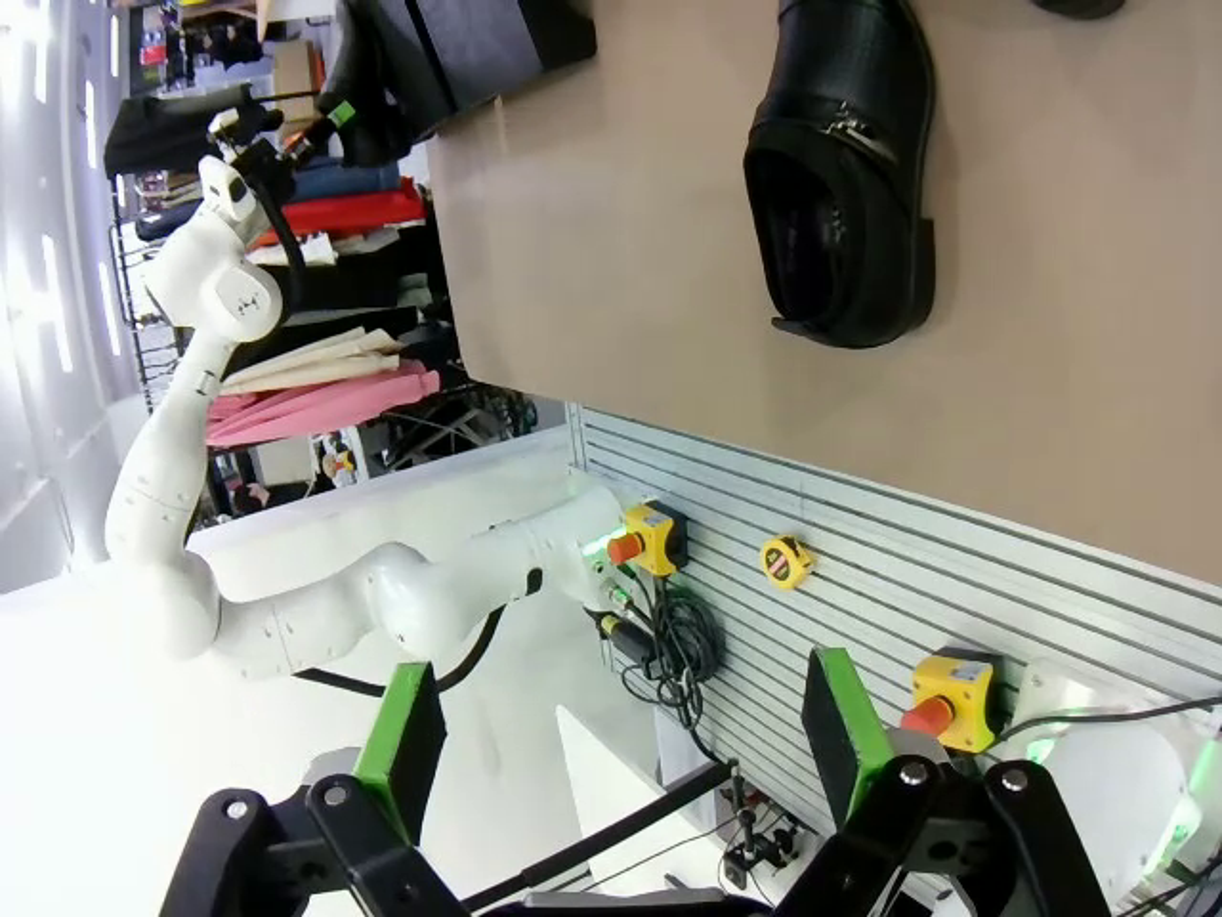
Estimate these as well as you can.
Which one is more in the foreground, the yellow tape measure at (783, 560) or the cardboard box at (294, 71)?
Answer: The yellow tape measure
